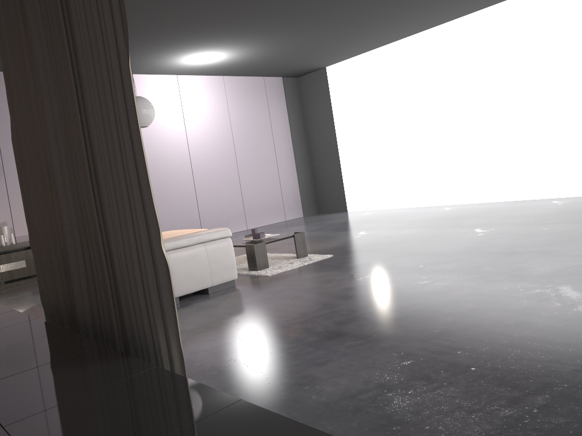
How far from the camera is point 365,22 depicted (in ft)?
24.4

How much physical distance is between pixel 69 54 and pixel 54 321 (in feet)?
5.75

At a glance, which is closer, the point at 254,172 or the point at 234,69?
the point at 234,69

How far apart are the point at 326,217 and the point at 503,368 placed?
308 inches

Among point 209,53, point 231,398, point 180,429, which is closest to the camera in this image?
point 180,429

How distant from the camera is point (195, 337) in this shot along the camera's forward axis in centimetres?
321

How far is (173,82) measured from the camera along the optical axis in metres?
8.94

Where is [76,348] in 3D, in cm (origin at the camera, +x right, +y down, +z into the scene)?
(-93, 57, 224)

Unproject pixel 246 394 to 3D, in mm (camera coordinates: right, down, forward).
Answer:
(-192, 759, 2223)

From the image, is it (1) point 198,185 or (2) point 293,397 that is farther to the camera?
(1) point 198,185

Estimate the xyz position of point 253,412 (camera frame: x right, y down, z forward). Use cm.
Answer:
(-10, 51, 137)

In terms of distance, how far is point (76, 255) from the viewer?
2850 mm

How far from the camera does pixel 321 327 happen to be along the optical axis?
301 cm

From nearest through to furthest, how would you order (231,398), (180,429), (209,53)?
(180,429) → (231,398) → (209,53)

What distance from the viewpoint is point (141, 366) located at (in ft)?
6.12

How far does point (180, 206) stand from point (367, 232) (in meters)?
3.65

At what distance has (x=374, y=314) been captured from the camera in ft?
10.2

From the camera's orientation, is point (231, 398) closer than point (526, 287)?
Yes

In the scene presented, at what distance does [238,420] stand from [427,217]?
6.48 m

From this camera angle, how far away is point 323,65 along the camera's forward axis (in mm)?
10032

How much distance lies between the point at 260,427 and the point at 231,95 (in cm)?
901

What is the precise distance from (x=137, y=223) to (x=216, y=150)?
7.54 m

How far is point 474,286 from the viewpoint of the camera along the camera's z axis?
3367 mm
